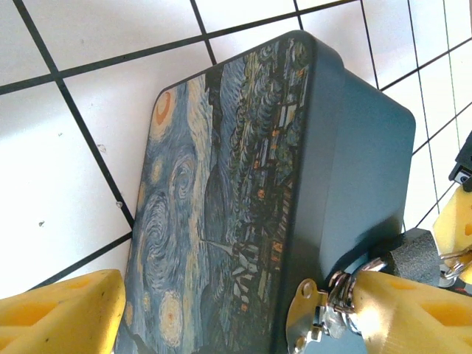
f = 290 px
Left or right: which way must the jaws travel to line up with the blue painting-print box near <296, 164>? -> Right
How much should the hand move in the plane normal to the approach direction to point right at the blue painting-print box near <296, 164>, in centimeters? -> Right 1.6 centimeters and up 4.0 centimeters
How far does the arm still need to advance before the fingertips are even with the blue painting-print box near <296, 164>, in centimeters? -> Around 0.7 centimeters
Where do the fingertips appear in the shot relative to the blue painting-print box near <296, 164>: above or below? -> Below
